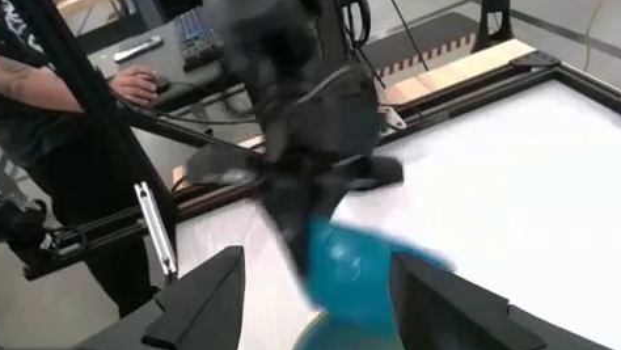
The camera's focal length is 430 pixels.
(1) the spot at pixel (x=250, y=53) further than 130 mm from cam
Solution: yes
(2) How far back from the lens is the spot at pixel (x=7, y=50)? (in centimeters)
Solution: It's roughly 98.5 cm from the lens.
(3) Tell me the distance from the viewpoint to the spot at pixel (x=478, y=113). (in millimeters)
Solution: 796 mm or so.
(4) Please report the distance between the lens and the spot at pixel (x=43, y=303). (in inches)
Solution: It's 70.9 in away.
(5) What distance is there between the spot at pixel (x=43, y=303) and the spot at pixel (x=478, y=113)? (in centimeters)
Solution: They're about 194.1 cm apart.
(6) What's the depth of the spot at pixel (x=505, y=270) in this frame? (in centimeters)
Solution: Estimated at 53.6 cm.
